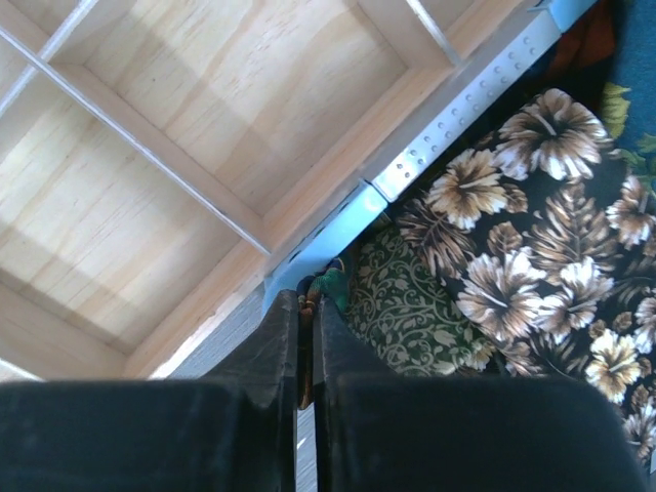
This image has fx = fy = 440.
Is it the spot at pixel (559, 229) or the spot at pixel (641, 313) that's closer to the camera? Tell me briefly.

The spot at pixel (559, 229), it seems.

Is it the spot at pixel (546, 298) or the spot at pixel (21, 177) that's closer to the camera? Tell me briefly.

The spot at pixel (546, 298), it seems.

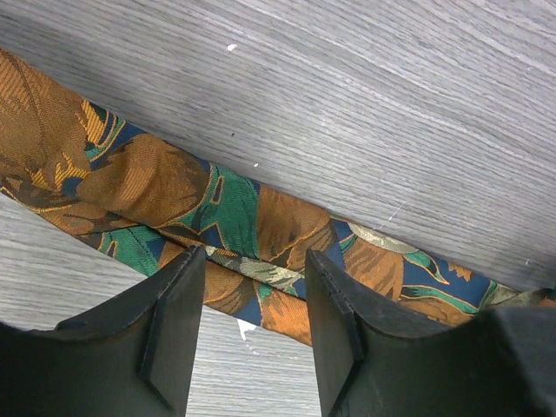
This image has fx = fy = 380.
Is it the spot at pixel (421, 286) or the spot at pixel (329, 88) that's closer to the camera? Tell me briefly.

The spot at pixel (329, 88), it seems.

Is it the spot at pixel (426, 248) or the spot at pixel (405, 115) that's closer to the camera? Tell me briefly.

The spot at pixel (405, 115), it seems.

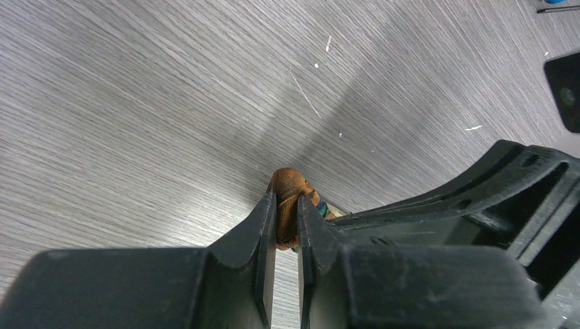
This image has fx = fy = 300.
Is it the spot at pixel (544, 164) or the spot at pixel (138, 63) that's closer to the camera? Tell me briefly.

The spot at pixel (544, 164), it seems.

Is it the spot at pixel (72, 121) or the spot at pixel (306, 145) that's closer to the camera? Tell me briefly.

The spot at pixel (72, 121), it seems.

